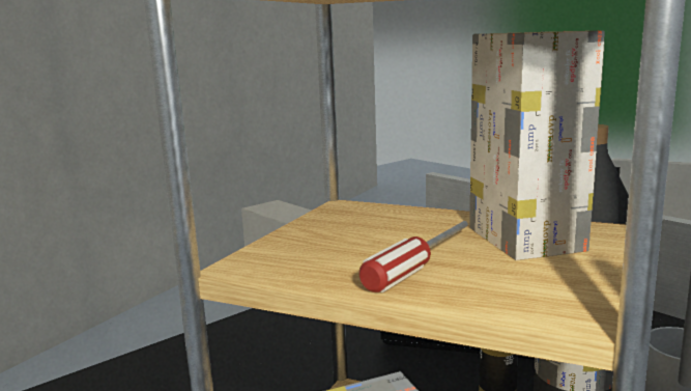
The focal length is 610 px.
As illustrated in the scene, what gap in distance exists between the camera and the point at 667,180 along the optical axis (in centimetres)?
223.7

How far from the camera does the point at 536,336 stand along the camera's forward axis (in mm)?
356

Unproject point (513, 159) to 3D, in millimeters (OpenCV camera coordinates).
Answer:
(126, -27, 456)

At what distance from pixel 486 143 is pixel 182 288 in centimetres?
26.3

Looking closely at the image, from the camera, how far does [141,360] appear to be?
81.8cm

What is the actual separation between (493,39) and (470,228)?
167 mm

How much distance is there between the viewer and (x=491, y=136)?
48.9 cm

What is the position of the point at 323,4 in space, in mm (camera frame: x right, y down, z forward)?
(-21, -188, 611)

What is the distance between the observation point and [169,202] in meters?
0.444

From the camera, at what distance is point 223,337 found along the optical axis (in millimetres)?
870

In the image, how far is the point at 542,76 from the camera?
0.435 meters

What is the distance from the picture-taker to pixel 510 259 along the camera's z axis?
0.470 m

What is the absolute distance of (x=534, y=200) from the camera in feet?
1.502

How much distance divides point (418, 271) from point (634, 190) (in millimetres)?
185

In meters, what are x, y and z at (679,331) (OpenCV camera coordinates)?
(0.367, 0.149, 0.660)
